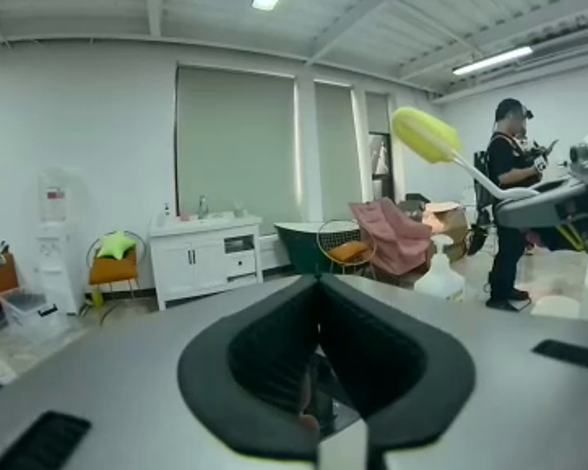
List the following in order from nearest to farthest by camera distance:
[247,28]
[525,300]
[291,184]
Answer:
1. [525,300]
2. [247,28]
3. [291,184]

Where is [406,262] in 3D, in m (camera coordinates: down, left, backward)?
(0.296, -1.037, -2.203)

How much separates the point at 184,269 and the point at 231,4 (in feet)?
8.32

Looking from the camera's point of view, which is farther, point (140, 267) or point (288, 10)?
point (140, 267)

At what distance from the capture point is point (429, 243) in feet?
7.61

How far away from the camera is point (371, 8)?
1521mm

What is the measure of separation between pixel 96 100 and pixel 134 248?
1.55 meters

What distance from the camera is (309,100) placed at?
9.566ft

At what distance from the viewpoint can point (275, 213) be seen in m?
3.11

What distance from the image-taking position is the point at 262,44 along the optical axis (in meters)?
2.24

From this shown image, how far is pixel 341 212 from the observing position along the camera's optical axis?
350.8cm

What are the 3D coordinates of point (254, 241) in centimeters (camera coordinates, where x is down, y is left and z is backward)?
(6.9, 38.6, -242.5)

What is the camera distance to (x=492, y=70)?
9.180 feet

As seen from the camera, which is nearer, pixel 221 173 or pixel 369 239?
pixel 369 239

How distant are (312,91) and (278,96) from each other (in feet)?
1.65

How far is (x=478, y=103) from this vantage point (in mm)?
3385

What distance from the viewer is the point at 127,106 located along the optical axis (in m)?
2.06

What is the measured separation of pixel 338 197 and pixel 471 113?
325.8 centimetres

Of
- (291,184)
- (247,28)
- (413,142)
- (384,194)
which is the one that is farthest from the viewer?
(384,194)

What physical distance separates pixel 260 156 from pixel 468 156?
4019 millimetres

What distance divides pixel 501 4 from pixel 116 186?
4526 millimetres

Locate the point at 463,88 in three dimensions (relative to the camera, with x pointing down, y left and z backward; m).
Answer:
(-2.641, -3.329, -3.470)

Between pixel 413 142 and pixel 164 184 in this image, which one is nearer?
pixel 413 142
